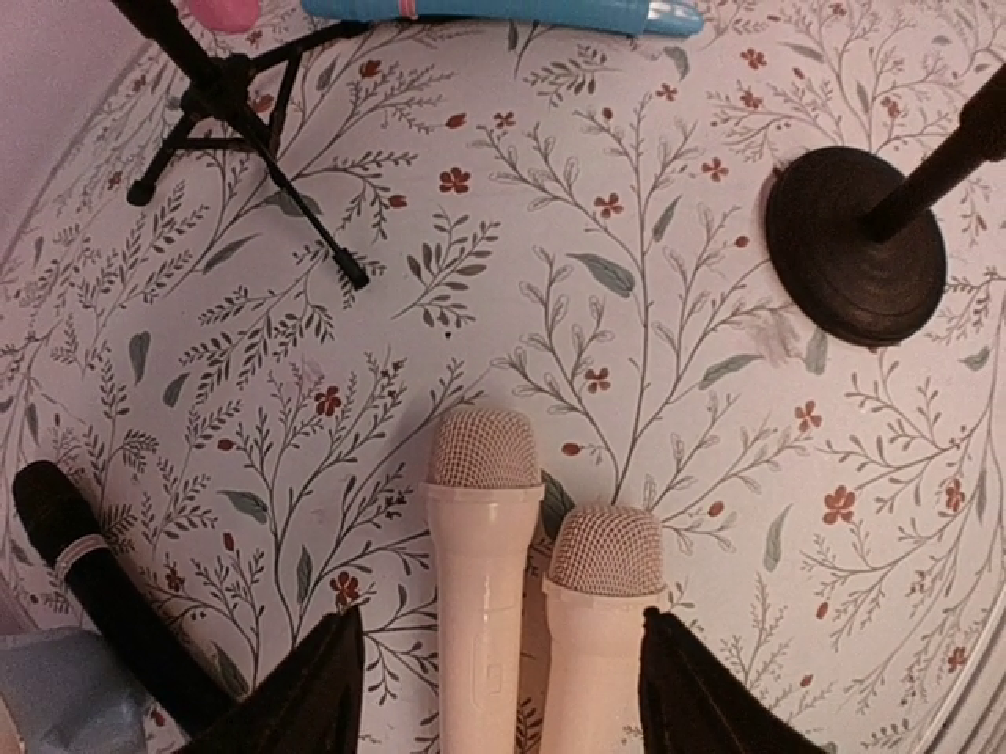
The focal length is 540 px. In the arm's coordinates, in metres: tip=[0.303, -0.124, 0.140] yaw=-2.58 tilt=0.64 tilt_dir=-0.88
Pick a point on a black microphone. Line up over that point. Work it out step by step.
Black microphone: pixel (95, 583)
Going straight down, the gripper lands at: (528, 555)
Offset right in the picture ≈ -0.227 m
Offset up in the picture ≈ -0.037 m
Picture right, in the arm's axes = (cos(yaw), sin(yaw)) = (cos(-2.58), sin(-2.58)) = (-0.846, -0.533)
Picture up, in the arm's axes = (-sin(yaw), cos(yaw)) = (0.533, -0.846)
Move = offset right * picture right + offset up * picture up = -0.227 * (-0.846, -0.533) + (-0.037) * (0.533, -0.846) = (0.172, 0.152) m
New position = tip + move = (0.303, -0.124) + (0.172, 0.152) = (0.475, 0.028) m
Distance to move = sqrt(0.172^2 + 0.152^2) = 0.230 m
Already lined up (within 0.02 m)? 0.230 >= 0.02, so no
